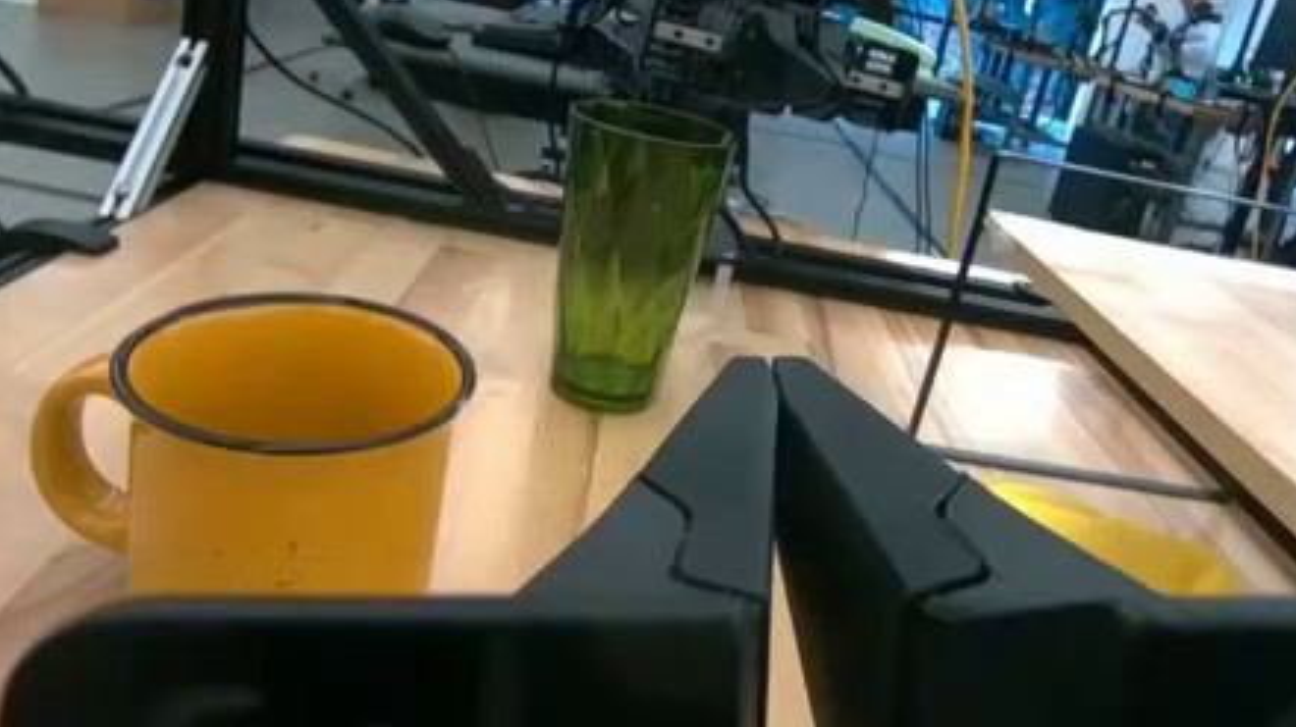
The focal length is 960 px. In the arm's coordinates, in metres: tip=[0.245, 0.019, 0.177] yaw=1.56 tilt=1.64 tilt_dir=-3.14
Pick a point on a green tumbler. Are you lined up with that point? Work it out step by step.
Green tumbler: at (637, 254)
Going straight down, the gripper lands: below the image
Offset right in the image: about -0.015 m
Offset up in the image: about 0.376 m
Image right, in the arm's axes = (cos(yaw), sin(yaw)) = (cos(1.56), sin(1.56)) = (0.011, 1.000)
Image up, in the arm's axes = (-sin(yaw), cos(yaw)) = (-1.000, 0.011)
Move = offset right * image right + offset up * image up = -0.015 * (0.011, 1.000) + 0.376 * (-1.000, 0.011) = (-0.376, -0.011) m
Target = tip + move = (0.245, 0.019) + (-0.376, -0.011) = (-0.131, 0.008) m
Length of the move = sqrt((-0.376)^2 + (-0.011)^2) = 0.376 m
Lined up (within 0.02 m)? 0.376 >= 0.02, so no
